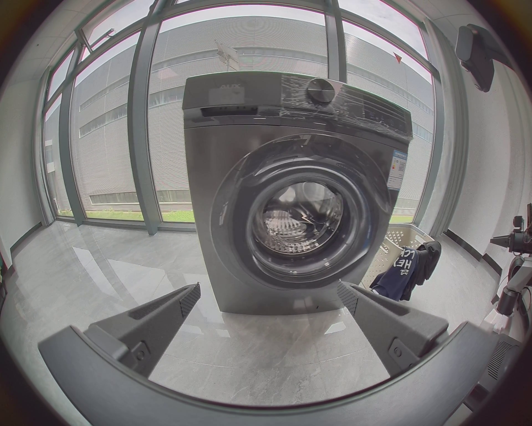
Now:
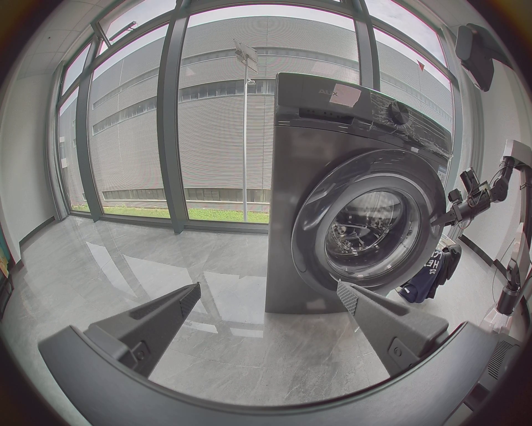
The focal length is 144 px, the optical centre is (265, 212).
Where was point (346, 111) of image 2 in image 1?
[250, 101]
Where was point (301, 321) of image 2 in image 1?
[256, 322]
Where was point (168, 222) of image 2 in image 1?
[143, 224]
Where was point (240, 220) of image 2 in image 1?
hidden
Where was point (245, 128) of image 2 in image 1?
hidden
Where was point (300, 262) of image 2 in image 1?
[229, 261]
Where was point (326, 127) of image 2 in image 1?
[232, 122]
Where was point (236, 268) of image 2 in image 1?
[200, 268]
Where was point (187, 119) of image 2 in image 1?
[156, 123]
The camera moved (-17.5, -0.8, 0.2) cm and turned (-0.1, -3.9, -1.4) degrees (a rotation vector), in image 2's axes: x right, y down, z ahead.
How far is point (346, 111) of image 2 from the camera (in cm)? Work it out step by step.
Same point in image 1: (250, 101)
Lens distortion: too large to triangulate
Depth ≈ 23.8 cm
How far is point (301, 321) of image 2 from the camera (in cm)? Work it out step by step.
Same point in image 1: (256, 322)
Lens distortion: too large to triangulate
Depth ≈ 54.6 cm
